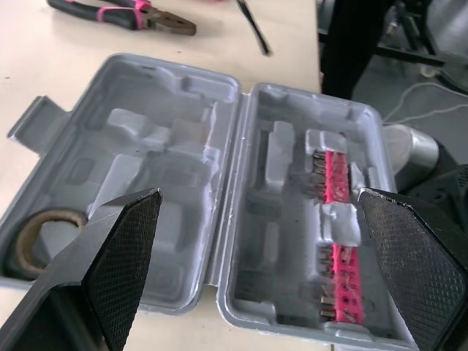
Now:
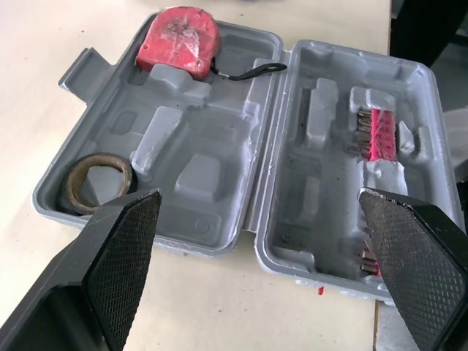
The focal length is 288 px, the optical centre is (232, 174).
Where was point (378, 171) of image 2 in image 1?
[333, 213]
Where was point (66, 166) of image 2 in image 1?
[16, 225]
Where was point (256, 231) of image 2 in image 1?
[217, 285]
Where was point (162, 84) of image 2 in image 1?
[121, 130]
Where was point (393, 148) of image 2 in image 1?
[346, 190]
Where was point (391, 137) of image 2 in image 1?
[344, 179]
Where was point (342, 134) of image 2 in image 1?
[300, 176]
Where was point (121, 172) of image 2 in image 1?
[77, 227]
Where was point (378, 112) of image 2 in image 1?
[331, 154]
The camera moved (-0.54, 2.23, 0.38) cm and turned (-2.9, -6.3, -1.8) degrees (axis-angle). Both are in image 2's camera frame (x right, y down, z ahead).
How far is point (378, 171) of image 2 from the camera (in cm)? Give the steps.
Same point in image 1: (333, 213)
Lens distortion: small
Corrected for the turn = (333, 213) rotated by (2.9, 6.3, 1.8) degrees = (368, 203)
Parallax in y = 203 - 171 = 32 px
Pixels from centre = 203 - 174 = 29 px
Depth = (focal length * move down - pixels from centre * move ahead) / parallax = (288 * 2.23 - 29 * 0.38) / 32 = (642.24 - 11.02) / 32 = 631.22 / 32 = 19.7 cm
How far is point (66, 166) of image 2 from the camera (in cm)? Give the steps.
Same point in image 1: (16, 225)
Lens distortion: small
Corrected for the turn = (16, 225) rotated by (2.9, 6.3, 1.8) degrees = (62, 201)
Parallax in y = 201 - 166 = 35 px
Pixels from centre = 201 - 174 = 27 px
Depth = (focal length * move down - pixels from centre * move ahead) / parallax = (288 * 2.23 - 27 * 0.38) / 35 = (642.24 - 10.26) / 35 = 631.98 / 35 = 18.1 cm
